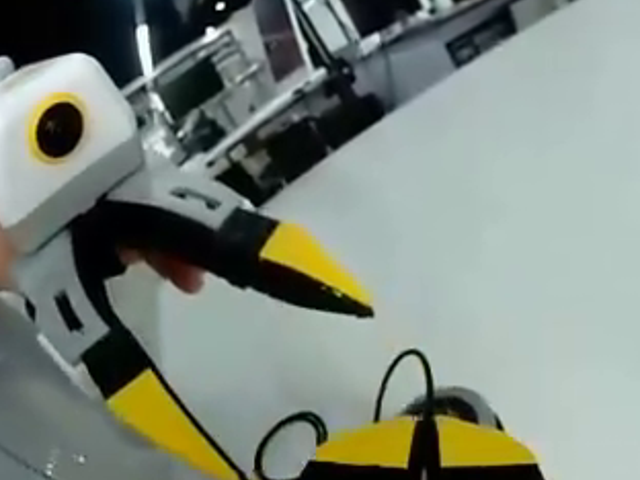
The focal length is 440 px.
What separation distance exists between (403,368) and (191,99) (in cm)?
363.0

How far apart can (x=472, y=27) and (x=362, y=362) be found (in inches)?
81.15

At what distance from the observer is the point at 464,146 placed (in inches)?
15.71

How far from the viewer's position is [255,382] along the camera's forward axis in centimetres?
27.1

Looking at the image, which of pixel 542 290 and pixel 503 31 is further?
pixel 503 31

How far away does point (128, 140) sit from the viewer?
17.8 cm

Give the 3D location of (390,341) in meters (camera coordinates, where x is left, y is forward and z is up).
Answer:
(-0.037, 0.230, -0.056)

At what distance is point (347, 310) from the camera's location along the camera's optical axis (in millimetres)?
165

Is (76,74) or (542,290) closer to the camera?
(76,74)

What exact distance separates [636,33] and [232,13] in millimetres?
4614

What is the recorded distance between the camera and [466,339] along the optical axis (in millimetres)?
197

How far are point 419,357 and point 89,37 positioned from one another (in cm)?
436.7

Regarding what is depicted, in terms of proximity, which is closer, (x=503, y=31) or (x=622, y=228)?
(x=622, y=228)

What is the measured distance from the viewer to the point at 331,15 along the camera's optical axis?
4122 mm

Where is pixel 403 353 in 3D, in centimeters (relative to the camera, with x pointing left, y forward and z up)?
(-4.0, 21.1, -5.8)

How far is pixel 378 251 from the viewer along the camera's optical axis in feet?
1.059

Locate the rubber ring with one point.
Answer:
[405,355]

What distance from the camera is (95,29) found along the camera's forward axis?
3330mm
